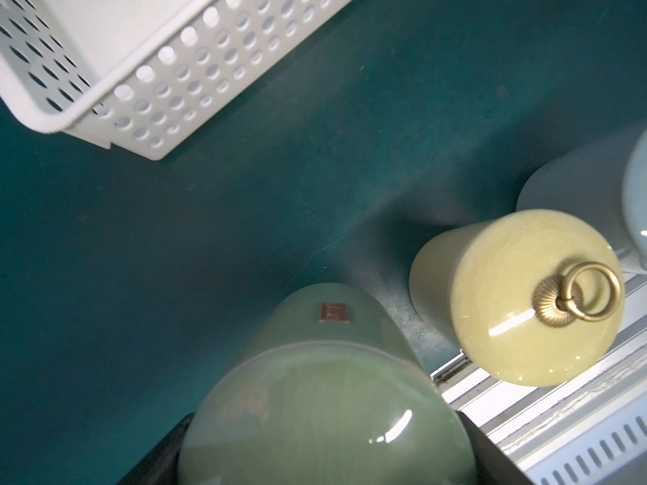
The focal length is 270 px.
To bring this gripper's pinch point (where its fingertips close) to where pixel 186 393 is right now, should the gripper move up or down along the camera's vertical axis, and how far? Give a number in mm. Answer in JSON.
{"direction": "down", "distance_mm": 59}

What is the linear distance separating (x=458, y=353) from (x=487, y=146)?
0.498ft

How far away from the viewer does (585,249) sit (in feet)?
0.39

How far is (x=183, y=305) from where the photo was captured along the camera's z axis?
21.9 centimetres

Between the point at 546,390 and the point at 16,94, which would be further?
the point at 546,390

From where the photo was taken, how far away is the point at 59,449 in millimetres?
224

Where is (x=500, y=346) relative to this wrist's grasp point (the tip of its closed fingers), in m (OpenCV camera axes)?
(0.080, -0.011, 0.030)

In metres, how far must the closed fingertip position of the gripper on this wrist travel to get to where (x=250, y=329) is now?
0.14

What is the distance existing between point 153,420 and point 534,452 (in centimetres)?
31.3

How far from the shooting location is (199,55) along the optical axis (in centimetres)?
15.6

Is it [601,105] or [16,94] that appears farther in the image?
[601,105]

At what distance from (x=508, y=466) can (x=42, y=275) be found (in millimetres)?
316

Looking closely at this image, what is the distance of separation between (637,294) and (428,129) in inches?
7.93

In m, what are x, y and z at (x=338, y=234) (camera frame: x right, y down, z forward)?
(0.012, -0.005, 0.213)

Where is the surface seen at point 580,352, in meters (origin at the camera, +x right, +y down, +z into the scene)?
(0.117, 0.047, 0.117)

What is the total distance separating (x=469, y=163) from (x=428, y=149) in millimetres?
33

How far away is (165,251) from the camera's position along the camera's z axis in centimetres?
22.0

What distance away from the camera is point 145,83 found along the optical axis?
14.9 cm

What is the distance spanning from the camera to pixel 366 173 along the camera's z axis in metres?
0.21

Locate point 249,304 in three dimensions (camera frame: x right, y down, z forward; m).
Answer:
(-0.059, 0.047, 0.217)

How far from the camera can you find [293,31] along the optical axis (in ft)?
0.61

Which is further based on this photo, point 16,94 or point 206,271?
point 206,271

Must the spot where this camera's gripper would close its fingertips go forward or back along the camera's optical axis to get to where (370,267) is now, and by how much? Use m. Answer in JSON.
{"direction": "forward", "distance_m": 0.121}

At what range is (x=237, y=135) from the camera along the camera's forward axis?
217 millimetres

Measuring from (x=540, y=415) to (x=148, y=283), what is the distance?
0.33m
